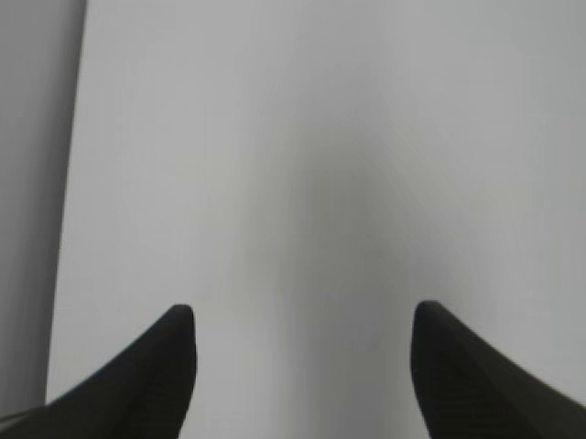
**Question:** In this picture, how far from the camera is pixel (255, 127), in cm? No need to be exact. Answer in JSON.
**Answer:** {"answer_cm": 32}

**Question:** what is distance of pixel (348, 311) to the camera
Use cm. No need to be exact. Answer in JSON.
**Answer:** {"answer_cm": 26}

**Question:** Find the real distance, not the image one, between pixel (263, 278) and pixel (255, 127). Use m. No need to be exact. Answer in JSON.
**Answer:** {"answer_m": 0.11}

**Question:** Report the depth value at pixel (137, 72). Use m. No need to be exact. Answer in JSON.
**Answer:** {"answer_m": 0.37}

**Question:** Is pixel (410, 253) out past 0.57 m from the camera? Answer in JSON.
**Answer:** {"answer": false}

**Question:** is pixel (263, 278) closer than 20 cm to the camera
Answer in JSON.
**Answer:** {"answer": false}

